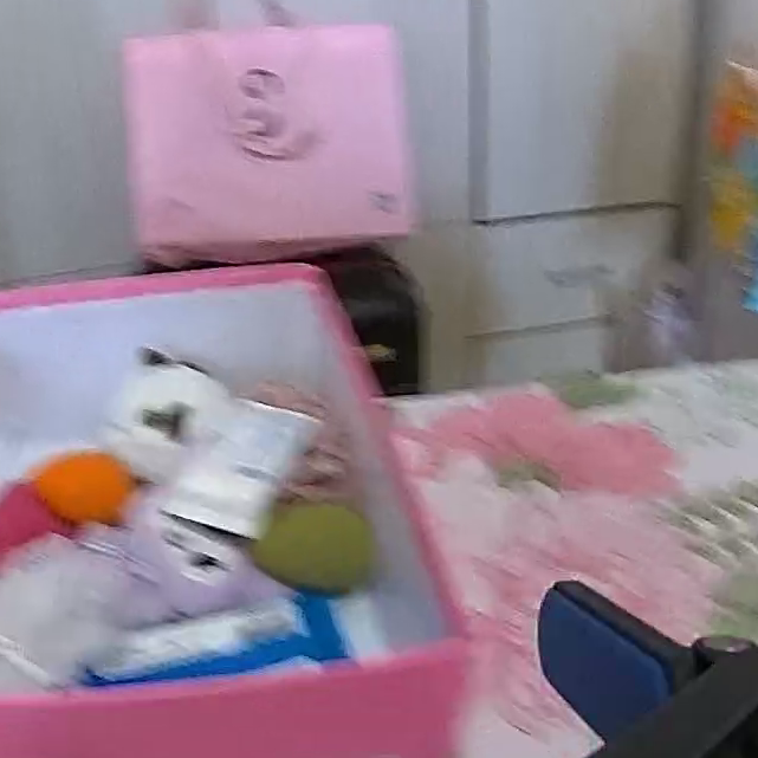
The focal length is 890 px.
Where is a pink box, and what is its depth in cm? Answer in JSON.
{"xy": [352, 745], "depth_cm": 27.0}
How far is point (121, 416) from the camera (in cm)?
46.0
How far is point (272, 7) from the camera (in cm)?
101.5
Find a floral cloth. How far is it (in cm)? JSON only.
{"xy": [661, 488], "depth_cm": 47.2}
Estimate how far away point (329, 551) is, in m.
0.396
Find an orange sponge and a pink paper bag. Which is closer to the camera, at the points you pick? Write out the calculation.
Orange sponge: pixel (90, 488), depth ≈ 42.6 cm
Pink paper bag: pixel (267, 142), depth ≈ 98.0 cm
Compare the depths: 42.6 < 98.0
Closer to the camera: orange sponge
